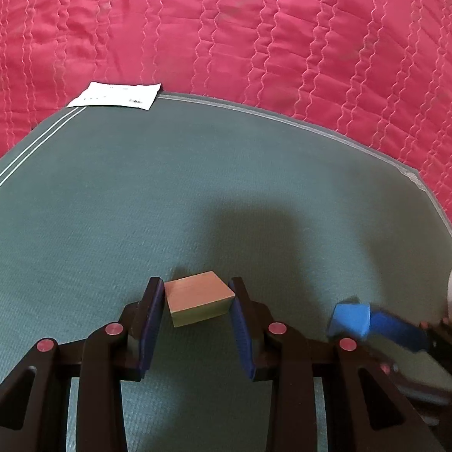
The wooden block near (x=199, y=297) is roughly 1.2 in across.
